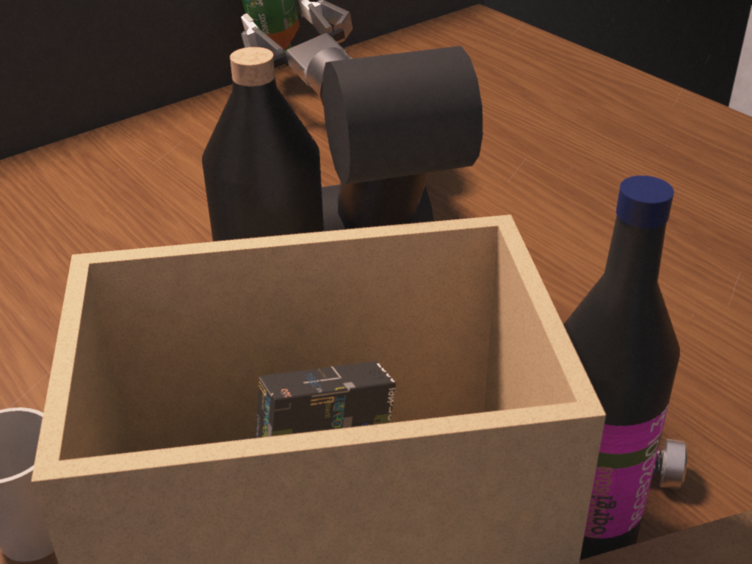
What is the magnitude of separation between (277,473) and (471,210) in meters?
0.627

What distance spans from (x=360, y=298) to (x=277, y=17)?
662 mm

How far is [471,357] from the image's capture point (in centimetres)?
73.9

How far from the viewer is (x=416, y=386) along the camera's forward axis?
74.9 centimetres

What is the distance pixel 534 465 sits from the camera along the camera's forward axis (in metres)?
0.538

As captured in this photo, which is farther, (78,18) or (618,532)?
(78,18)

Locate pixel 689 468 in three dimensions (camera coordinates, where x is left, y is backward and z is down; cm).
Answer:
(-25.2, -78.1, 15.0)

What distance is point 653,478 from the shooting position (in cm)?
77.3

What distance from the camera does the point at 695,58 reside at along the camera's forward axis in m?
3.025

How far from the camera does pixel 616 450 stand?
625mm

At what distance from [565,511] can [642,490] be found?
0.120 metres

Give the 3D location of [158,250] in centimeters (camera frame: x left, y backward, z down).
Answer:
(14.6, -65.0, -2.1)

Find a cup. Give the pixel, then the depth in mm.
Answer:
(17, 490), 661 mm

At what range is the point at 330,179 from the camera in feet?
3.767

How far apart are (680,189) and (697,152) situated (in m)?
0.095

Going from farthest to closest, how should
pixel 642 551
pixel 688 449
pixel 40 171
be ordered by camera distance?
pixel 40 171, pixel 688 449, pixel 642 551

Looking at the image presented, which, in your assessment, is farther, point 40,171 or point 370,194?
point 40,171

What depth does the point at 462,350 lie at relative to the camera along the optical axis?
734mm
